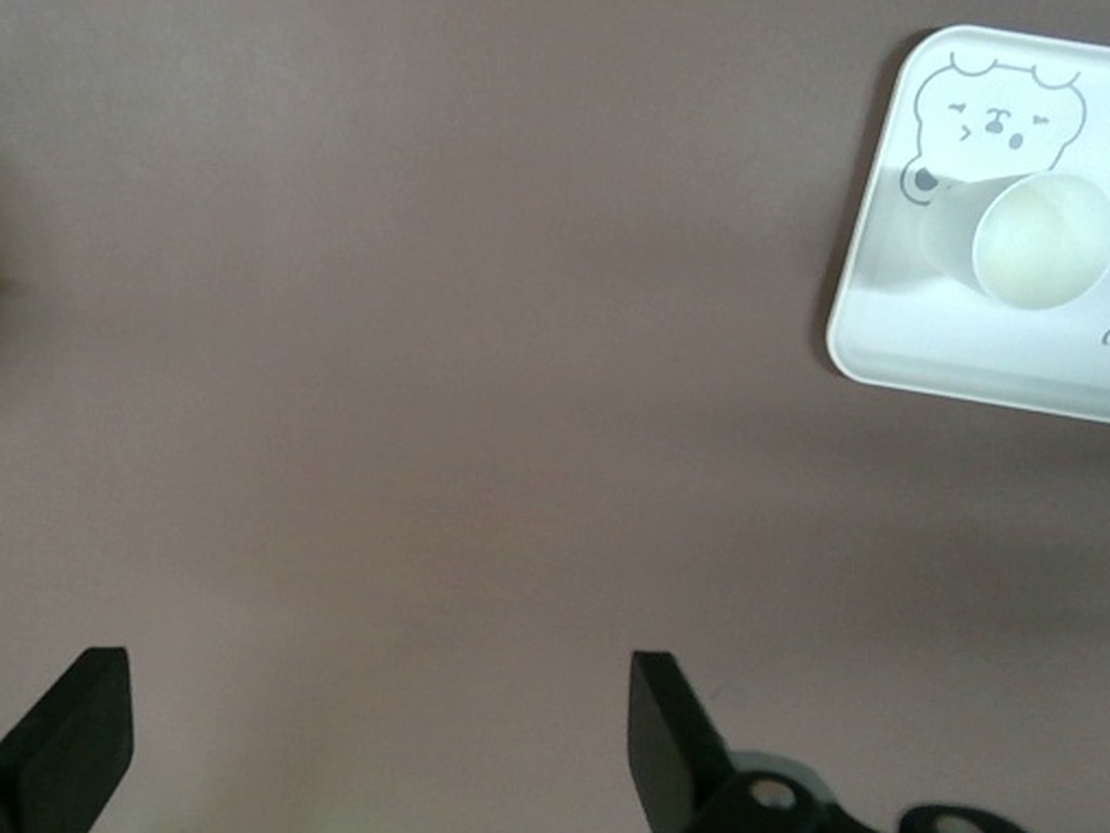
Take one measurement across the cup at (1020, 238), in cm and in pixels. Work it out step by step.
Actual size ≈ 7.1 cm
Edge pixels: (1020, 176), (1020, 307)
Size in the image = 307 - 176 = 131 px
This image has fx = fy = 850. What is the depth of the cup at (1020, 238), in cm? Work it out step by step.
Depth = focal length * actual size / size in the image = 850 * 7.1 / 131 = 46.1 cm
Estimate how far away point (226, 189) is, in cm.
55.0
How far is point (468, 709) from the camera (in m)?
0.64
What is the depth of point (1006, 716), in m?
0.61
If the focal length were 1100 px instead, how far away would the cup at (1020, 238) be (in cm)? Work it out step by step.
Depth = focal length * actual size / size in the image = 1100 * 7.1 / 131 = 59.6 cm
